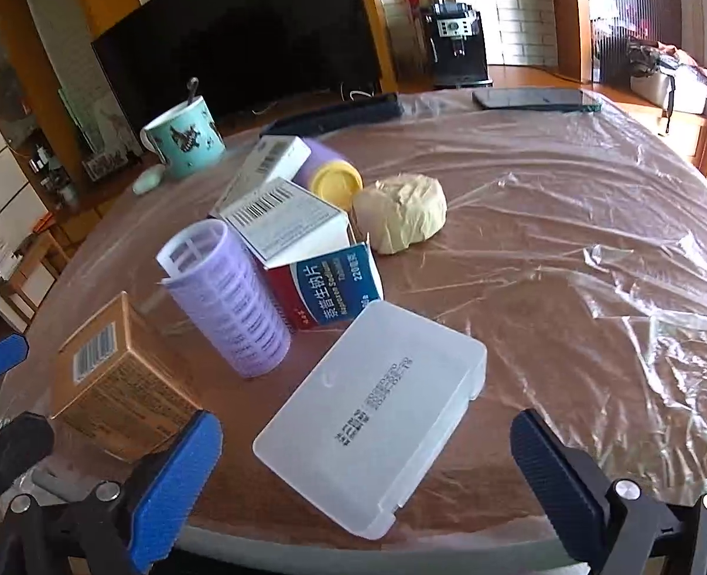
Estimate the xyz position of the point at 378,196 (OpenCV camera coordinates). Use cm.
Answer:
(1.3, -5.1, 19.8)

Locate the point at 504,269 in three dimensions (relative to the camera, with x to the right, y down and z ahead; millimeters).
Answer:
(77, -10, 175)

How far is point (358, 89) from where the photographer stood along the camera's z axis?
1.305m

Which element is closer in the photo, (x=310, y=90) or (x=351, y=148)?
(x=351, y=148)

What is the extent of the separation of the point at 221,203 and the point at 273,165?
0.170ft

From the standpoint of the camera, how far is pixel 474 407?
0.131 metres

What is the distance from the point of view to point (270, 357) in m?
0.165

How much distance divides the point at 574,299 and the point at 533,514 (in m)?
0.102

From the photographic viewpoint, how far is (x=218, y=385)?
0.171 m

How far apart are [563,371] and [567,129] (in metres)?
0.257

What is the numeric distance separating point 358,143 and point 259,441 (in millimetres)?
280

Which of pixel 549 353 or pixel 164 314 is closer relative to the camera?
pixel 549 353

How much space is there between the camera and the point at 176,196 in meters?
0.362

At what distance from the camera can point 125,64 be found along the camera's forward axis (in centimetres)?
117.3

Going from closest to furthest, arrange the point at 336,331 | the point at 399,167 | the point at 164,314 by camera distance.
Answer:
the point at 336,331 < the point at 164,314 < the point at 399,167

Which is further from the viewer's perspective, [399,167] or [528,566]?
[399,167]

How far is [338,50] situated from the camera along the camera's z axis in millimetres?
1194

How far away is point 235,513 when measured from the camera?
4.83 inches

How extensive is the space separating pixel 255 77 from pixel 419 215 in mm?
1475

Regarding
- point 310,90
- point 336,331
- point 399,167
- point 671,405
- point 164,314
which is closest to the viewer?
point 671,405

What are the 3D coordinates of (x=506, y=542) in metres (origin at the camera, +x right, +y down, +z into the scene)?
(0.052, 0.086, 0.092)

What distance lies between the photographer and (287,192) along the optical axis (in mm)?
193

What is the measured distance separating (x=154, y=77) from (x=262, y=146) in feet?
5.096
